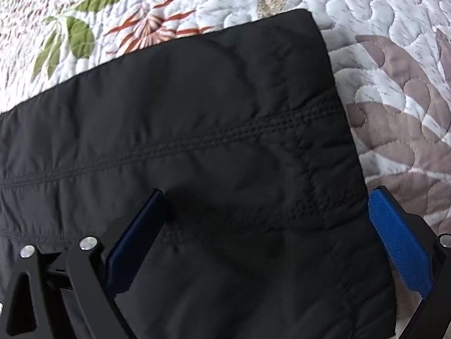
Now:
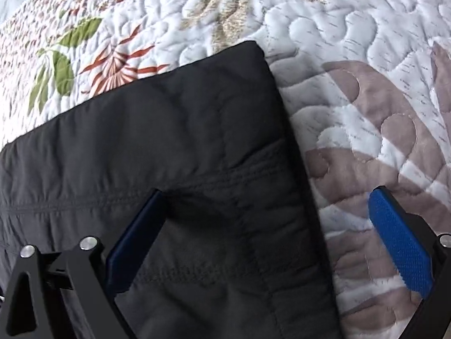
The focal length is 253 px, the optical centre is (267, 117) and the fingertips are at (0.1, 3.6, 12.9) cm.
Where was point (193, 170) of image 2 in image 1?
[253, 114]
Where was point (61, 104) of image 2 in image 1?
[77, 66]
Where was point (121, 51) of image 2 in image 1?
[156, 14]
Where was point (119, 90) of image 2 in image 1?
[161, 45]
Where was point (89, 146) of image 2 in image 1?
[121, 100]
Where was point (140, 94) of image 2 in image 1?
[188, 47]
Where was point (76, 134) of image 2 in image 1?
[102, 91]
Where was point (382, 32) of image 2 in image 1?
[399, 17]
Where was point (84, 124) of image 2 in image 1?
[115, 78]
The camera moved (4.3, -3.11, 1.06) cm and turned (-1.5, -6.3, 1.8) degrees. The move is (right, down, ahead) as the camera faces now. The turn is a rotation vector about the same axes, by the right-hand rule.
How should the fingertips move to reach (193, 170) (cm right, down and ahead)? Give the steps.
Match in image 1: (253, 114)
Lens distortion: small
With the camera's turn undone = (253, 114) rotated by (1.5, 6.3, -1.8) degrees = (281, 107)
Shift in x = 281 − 193 = 88 px
Pixels from centre = 281 − 267 = 14 px
Depth = (focal length × move right − pixels from centre × move ahead) ÷ shift = (253 × 4.3 − 14 × 1.06) ÷ 88 = (1087.9 − 14.84) ÷ 88 = 1073.06 ÷ 88 = 12.2 cm
Right of the camera ≈ -3.8 cm
Down from the camera ≈ 2.7 cm
Offset = (right, down, depth) − fingertips = (-3.8, 2.7, 12.2) − (0.1, 3.6, 12.9) = (-3.9, -0.9, -0.7) cm
If I closed now, would that point be between the fingertips? maybe
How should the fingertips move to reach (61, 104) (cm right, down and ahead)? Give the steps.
Match in image 1: (77, 66)
Lens distortion: too large to triangulate
Depth by eye ≈ 17.2 cm
Right of the camera ≈ -18.6 cm
Down from the camera ≈ -1.2 cm
Offset = (right, down, depth) − fingertips = (-18.6, -1.2, 17.2) − (0.1, 3.6, 12.9) = (-18.7, -4.8, 4.3) cm
If I closed now, would that point be between the fingertips? no
